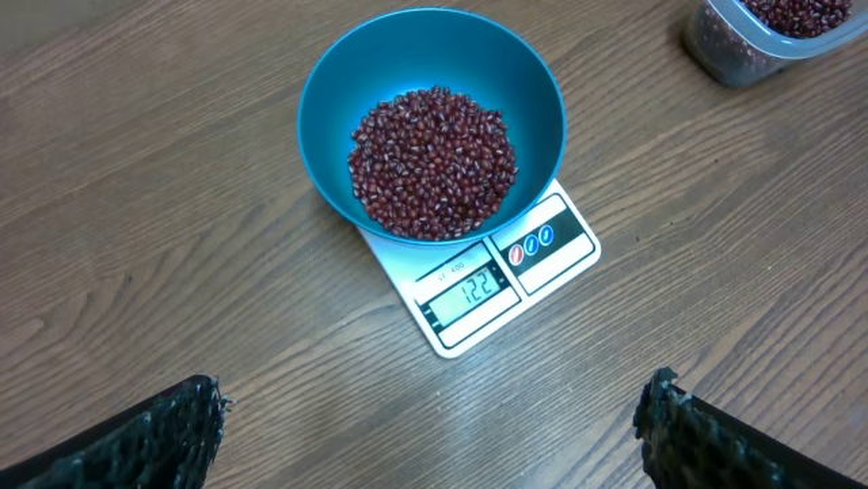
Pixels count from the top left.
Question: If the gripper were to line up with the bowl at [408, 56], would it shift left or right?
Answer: Left.

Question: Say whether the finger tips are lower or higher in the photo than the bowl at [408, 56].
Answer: Lower.

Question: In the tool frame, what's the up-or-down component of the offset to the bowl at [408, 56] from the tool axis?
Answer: 5.5 cm up.

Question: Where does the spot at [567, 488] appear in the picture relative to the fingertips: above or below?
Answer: Below.

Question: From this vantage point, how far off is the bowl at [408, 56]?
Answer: ~32.6 cm.

